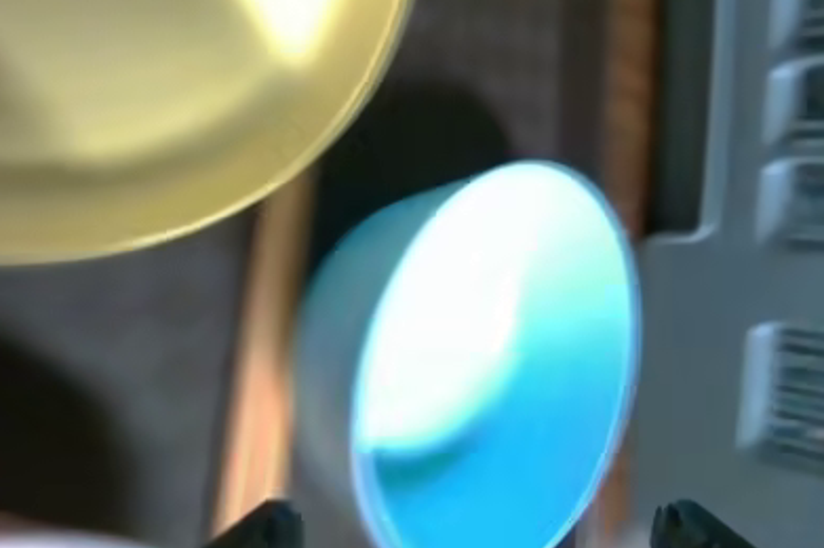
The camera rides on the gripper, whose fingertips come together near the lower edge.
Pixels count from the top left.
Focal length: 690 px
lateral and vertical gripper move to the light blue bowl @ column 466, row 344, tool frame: 0.1 in left / 2.0 in down
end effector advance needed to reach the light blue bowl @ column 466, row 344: 5.5 in
